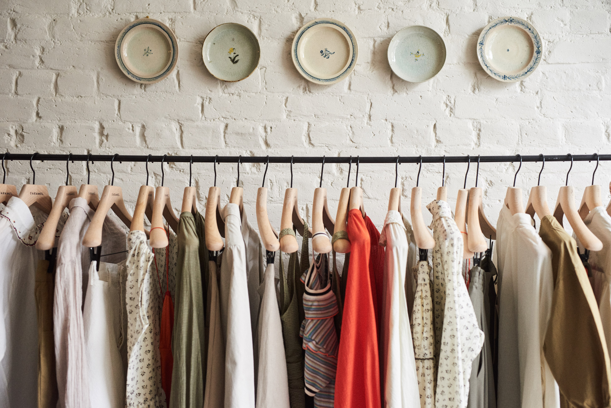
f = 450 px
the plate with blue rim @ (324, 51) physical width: 0.22m
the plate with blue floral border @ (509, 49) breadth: 0.21m
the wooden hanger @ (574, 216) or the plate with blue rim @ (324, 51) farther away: the plate with blue rim
